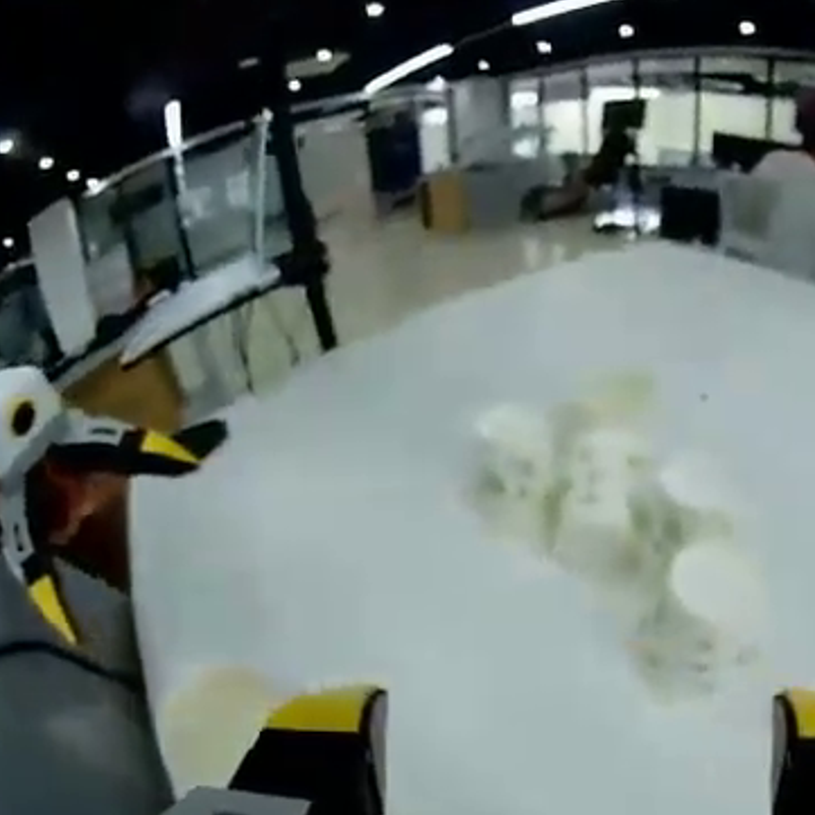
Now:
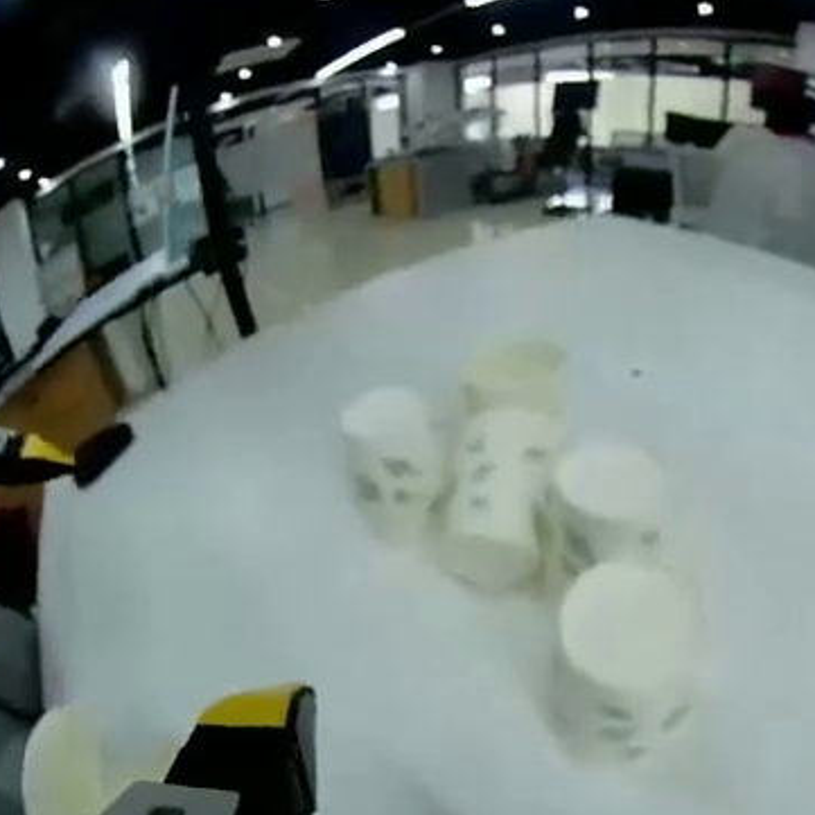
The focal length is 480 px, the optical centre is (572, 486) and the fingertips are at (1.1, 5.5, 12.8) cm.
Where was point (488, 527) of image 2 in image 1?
[599, 517]
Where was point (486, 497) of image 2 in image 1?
[598, 495]
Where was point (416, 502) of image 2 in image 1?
[532, 498]
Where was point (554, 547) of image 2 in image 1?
[650, 534]
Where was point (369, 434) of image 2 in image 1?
[500, 438]
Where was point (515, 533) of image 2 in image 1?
[621, 522]
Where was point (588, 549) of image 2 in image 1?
[679, 533]
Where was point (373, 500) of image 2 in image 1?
[498, 494]
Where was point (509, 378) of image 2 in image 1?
[614, 403]
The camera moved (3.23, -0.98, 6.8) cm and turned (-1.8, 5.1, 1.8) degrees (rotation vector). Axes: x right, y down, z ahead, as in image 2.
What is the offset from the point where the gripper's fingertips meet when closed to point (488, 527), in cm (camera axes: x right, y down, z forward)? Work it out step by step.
Same point in image 1: (599, 517)
Lens distortion: small
With the camera's turn undone = (599, 517) rotated by (1.8, -5.1, -1.8) degrees = (557, 502)
Parallax in x = 557 - 488 = 69 px
Pixels from centre = 557 - 572 = -15 px
Depth = (focal length * move right - pixels from centre * move ahead) / parallax = (480 * 3.23 - (-15) * 6.8) / 69 = (1550.4 - (-102)) / 69 = 1652.4 / 69 = 23.9 cm
Right of the camera = (x - centre x) * depth / focal length = (488 - 572) * 23.9 / 480 = -4.2 cm
Down from the camera = (y - centre y) * depth / focal length = (527 - 486) * 23.9 / 480 = 2.0 cm
From the fingertips = (right, down, depth) - fingertips = (-4.2, 2.0, 23.9) - (1.1, 5.5, 12.8) = (-5.3, -3.5, 11.1) cm
Between the fingers? no
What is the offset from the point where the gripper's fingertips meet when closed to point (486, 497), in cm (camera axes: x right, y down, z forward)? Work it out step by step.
Same point in image 1: (598, 495)
Lens distortion: small
With the camera's turn undone = (598, 495) rotated by (1.8, -5.1, -1.8) degrees = (555, 480)
Parallax in x = 555 - 486 = 69 px
Pixels from centre = 555 - 572 = -17 px
Depth = (focal length * move right - pixels from centre * move ahead) / parallax = (480 * 3.23 - (-17) * 6.8) / 69 = (1550.4 - (-115.6)) / 69 = 1666 / 69 = 24.1 cm
Right of the camera = (x - centre x) * depth / focal length = (486 - 572) * 24.1 / 480 = -4.3 cm
Down from the camera = (y - centre y) * depth / focal length = (497 - 486) * 24.1 / 480 = 0.6 cm
From the fingertips = (right, down, depth) - fingertips = (-4.3, 0.6, 24.1) - (1.1, 5.5, 12.8) = (-5.4, -4.9, 11.3) cm
Between the fingers? no
